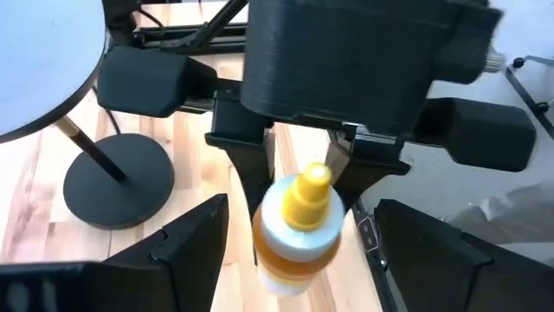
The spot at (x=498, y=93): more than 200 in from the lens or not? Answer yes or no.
no
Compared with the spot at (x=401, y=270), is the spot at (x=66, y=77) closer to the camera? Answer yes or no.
no
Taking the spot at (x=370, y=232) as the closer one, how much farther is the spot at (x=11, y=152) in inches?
I'd say 2.4 in.
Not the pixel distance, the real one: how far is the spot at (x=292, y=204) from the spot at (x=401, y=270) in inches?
Close to 1.6 in.
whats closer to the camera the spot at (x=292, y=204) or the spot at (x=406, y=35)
The spot at (x=406, y=35) is the nearer one.
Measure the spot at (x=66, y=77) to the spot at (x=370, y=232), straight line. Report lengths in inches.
Approximately 14.7 in.
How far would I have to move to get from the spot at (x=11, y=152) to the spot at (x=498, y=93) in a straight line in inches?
I'd say 92.0 in.
